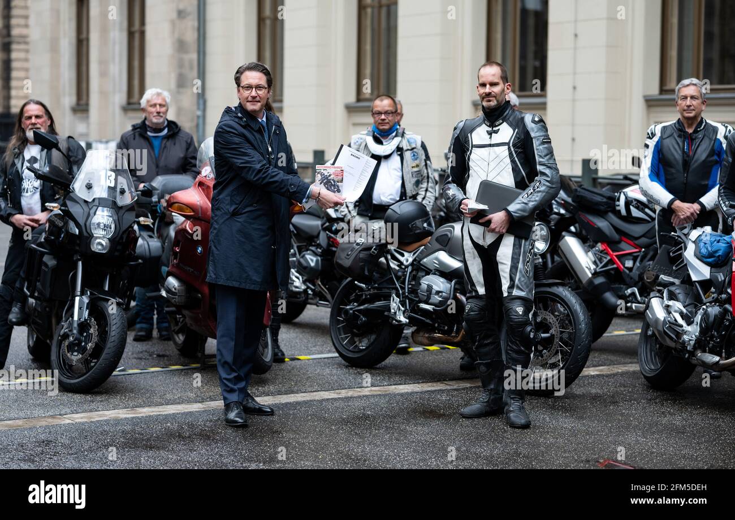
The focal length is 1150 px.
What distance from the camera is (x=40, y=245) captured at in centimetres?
717

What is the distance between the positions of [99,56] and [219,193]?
19856 mm

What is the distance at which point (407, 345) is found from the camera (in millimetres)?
8398

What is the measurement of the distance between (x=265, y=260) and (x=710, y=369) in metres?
2.51

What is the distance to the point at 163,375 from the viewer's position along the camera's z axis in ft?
24.2

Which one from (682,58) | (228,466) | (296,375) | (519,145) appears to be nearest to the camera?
(228,466)

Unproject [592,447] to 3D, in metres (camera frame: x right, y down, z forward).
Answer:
(1.10, 0.91, 5.59)

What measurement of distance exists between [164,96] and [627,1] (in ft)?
20.4

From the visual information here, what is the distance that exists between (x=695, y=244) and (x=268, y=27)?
14.3 meters

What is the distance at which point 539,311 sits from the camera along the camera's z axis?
6875mm

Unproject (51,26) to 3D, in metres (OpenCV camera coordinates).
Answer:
(-7.49, -5.55, 27.31)

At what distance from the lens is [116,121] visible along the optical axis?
24109mm

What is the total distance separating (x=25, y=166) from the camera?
24.4 feet

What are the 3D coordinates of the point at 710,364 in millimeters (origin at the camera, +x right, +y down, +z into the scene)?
(1865, 570, 6250)

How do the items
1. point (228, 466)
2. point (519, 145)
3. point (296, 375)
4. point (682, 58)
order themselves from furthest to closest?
point (682, 58)
point (296, 375)
point (519, 145)
point (228, 466)

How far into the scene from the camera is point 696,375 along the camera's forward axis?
24.6 feet

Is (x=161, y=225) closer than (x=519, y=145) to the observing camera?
No

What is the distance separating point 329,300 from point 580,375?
2372mm

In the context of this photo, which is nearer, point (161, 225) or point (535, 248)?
point (535, 248)

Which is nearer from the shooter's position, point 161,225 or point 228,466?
point 228,466

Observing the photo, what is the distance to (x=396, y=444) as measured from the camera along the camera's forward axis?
5617 mm

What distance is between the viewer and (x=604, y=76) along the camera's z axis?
43.1 feet

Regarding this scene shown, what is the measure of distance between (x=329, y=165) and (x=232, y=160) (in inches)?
24.9
